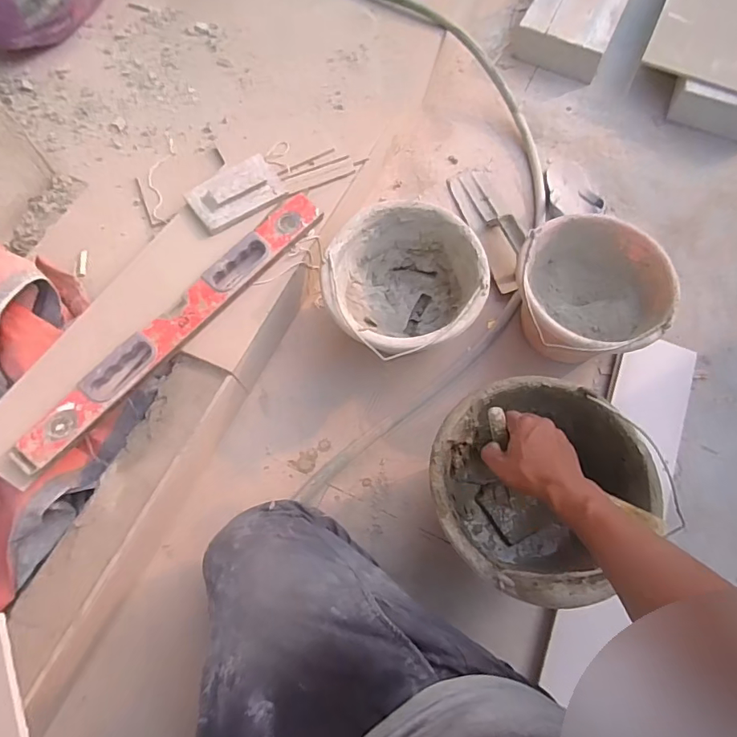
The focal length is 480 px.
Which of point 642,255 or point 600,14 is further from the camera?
point 600,14

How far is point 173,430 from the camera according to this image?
754mm

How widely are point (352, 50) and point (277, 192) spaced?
15.17 inches

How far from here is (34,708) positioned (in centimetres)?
61.3

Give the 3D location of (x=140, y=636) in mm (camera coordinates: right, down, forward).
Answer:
(-330, 389, 721)

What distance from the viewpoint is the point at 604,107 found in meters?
1.020

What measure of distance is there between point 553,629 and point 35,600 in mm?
697

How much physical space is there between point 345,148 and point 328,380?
42.2cm

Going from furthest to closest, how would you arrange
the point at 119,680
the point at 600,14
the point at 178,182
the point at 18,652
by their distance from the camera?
the point at 600,14
the point at 178,182
the point at 119,680
the point at 18,652

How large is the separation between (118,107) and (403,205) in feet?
2.004

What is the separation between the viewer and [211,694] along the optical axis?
1.605 ft

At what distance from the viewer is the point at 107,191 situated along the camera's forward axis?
2.868ft

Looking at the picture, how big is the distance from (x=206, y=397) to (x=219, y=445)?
0.286 feet

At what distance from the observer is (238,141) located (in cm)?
87.5

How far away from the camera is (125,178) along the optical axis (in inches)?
34.62

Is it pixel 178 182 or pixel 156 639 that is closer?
pixel 156 639

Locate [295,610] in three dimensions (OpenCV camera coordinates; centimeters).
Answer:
(-7.5, 25.3, 50.8)

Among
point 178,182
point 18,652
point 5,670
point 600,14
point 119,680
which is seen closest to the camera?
point 5,670

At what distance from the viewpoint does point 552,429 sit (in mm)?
514

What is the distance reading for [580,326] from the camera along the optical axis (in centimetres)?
78.1

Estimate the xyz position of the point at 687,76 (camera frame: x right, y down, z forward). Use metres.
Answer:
(0.637, -0.581, 0.924)

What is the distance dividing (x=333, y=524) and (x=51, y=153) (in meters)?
0.838

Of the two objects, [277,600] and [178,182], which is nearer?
[277,600]
